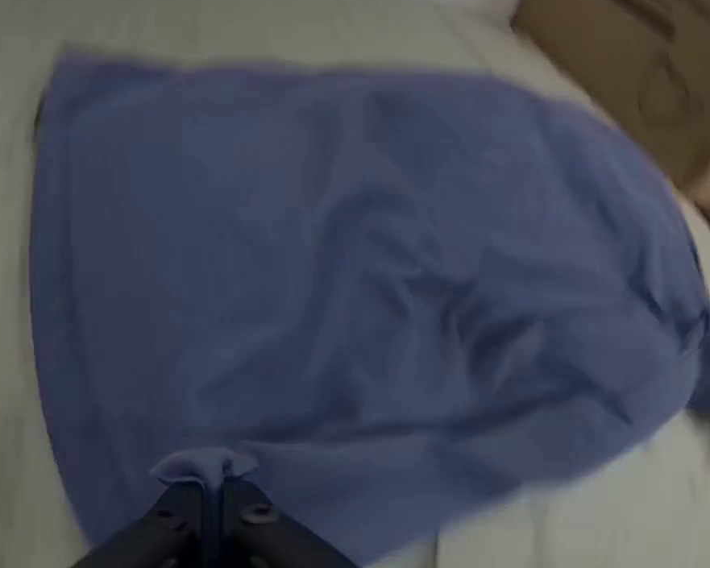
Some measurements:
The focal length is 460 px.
(1) Distance of pixel (233, 217) from the lens in meters? Digits only.
Solution: 0.234
(2) Pick the nearer of pixel (38, 276) and pixel (217, 159).
Solution: pixel (38, 276)
(3) Which is at a greater distance from the camera, pixel (65, 85) or pixel (163, 423)?
Solution: pixel (65, 85)
